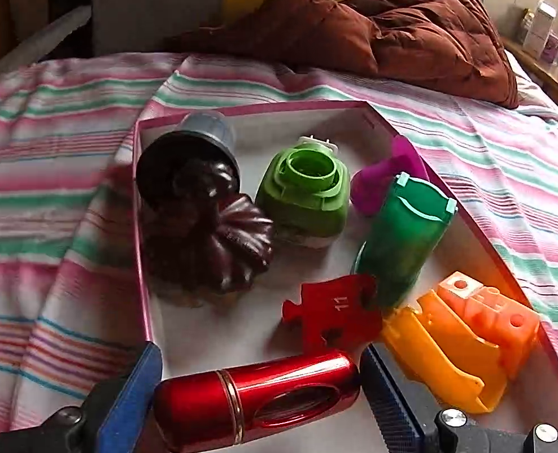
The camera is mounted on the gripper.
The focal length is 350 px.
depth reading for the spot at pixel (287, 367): 4 in
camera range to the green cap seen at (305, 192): 7 in
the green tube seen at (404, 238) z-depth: 6 in
